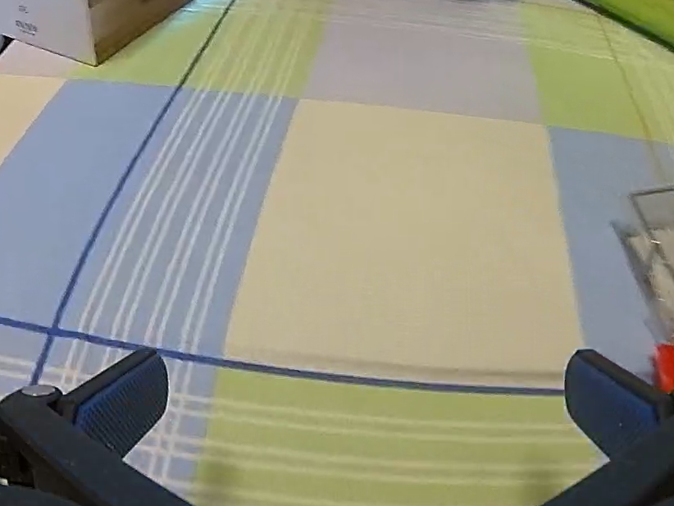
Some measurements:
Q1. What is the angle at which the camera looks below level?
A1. Around 50°

